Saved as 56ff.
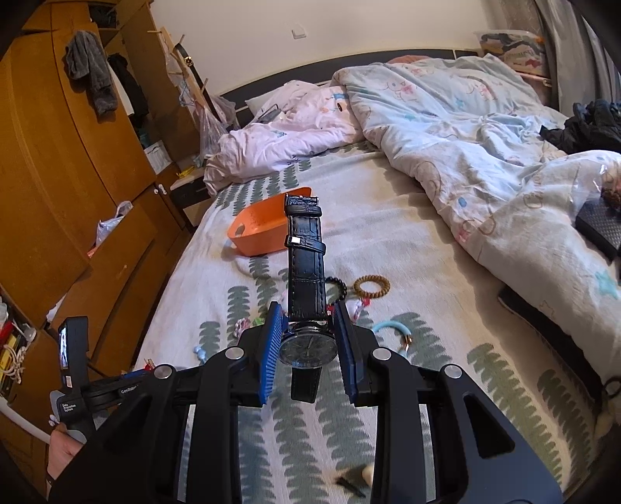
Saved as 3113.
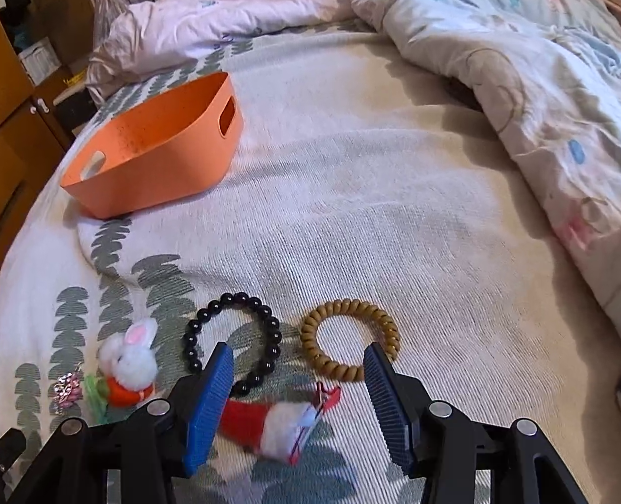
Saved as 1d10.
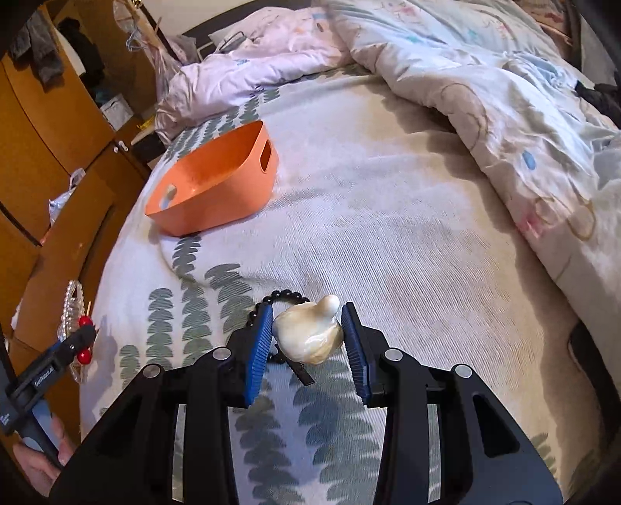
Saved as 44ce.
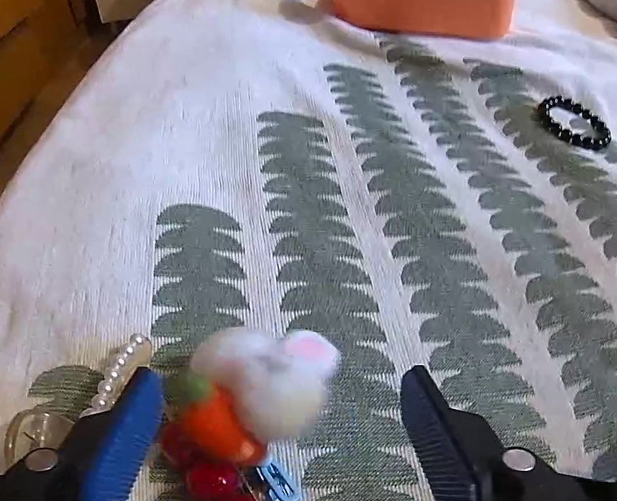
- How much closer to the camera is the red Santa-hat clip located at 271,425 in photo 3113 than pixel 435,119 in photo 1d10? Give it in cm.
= 18.3
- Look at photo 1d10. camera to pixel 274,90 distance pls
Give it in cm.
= 55.8
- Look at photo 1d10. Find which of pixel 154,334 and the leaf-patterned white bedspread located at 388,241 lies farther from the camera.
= pixel 154,334
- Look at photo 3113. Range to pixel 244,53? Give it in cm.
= 47.2
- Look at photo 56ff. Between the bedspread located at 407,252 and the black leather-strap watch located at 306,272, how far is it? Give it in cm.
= 31.3
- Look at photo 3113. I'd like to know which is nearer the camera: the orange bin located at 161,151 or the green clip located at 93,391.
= green clip
